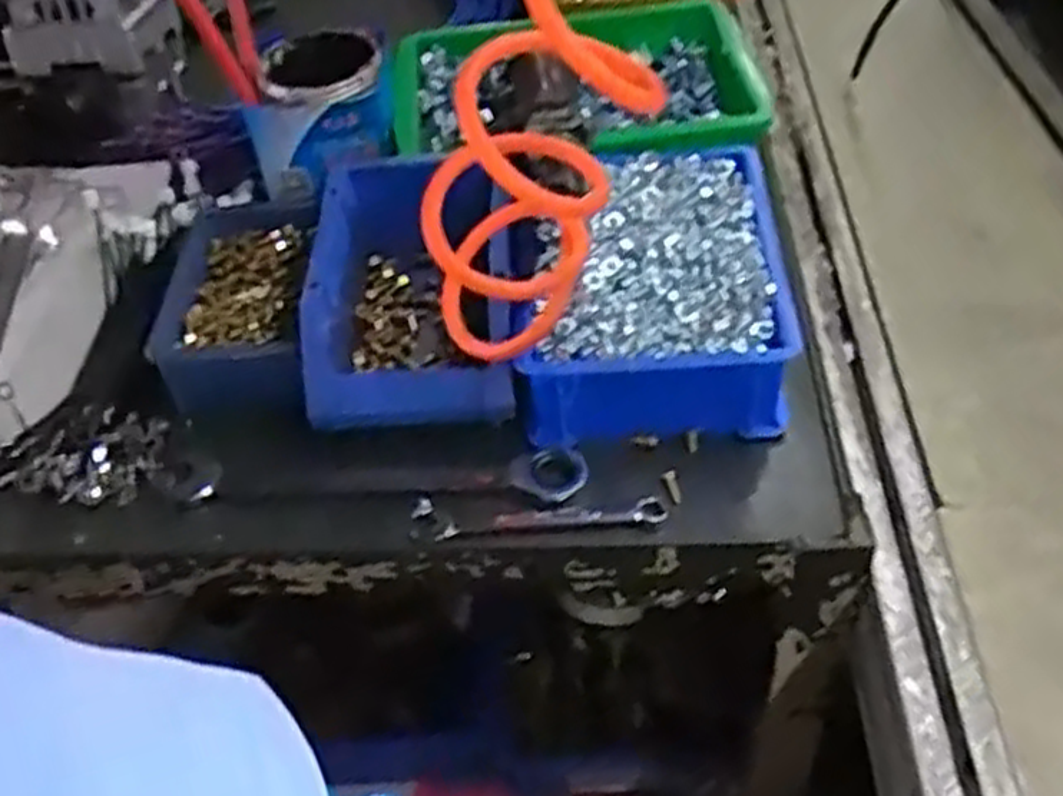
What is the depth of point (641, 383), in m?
0.581
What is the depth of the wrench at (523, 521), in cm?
55.6
